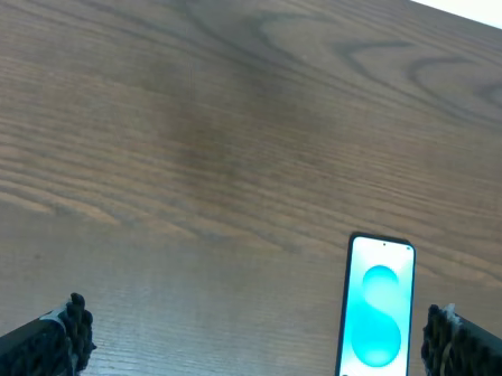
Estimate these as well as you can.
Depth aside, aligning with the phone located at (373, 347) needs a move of 12 centimetres right and 23 centimetres down.
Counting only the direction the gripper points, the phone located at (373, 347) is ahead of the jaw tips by 20 centimetres.
